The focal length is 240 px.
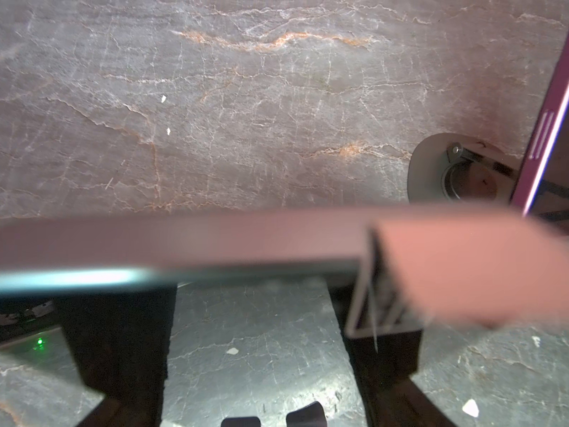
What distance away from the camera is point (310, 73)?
0.673 ft

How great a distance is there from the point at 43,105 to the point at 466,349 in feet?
1.154

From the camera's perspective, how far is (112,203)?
16.5 centimetres

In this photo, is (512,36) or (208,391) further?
(512,36)

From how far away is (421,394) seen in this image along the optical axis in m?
0.070

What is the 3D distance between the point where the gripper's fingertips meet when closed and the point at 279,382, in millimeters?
71

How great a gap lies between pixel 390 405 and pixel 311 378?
9.1 cm

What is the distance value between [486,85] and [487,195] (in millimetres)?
95

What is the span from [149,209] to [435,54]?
26.5 centimetres

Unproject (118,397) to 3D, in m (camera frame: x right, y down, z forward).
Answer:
(-0.046, 0.047, 0.062)

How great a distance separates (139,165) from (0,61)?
165mm

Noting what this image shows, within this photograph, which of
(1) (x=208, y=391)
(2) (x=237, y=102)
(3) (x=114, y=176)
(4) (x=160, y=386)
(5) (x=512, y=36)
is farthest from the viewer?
(5) (x=512, y=36)

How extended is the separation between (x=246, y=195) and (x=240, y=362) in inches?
4.04

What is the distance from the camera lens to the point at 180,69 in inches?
7.74

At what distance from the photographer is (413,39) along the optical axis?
0.728 feet

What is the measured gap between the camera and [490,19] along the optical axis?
0.233 metres

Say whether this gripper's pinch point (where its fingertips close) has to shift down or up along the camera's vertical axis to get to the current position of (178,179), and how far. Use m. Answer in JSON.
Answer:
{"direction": "up", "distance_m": 0.074}

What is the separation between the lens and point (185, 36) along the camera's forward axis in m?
0.205

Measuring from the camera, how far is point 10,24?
0.195 metres

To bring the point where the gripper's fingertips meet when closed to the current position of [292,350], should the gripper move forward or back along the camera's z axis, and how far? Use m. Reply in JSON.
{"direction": "forward", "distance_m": 0.059}

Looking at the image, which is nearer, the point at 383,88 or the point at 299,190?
the point at 299,190

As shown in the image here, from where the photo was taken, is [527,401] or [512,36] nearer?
[527,401]

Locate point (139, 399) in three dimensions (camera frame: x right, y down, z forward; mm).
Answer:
(-45, 54, 70)

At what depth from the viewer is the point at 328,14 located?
0.223 metres

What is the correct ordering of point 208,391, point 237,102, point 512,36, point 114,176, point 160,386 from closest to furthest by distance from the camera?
point 160,386 → point 208,391 → point 114,176 → point 237,102 → point 512,36

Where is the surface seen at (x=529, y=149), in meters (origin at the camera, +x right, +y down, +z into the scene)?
(0.107, -0.026, 0.116)

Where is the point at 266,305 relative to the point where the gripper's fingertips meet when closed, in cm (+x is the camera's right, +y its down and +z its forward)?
(-0.3, 0.6, 6.4)
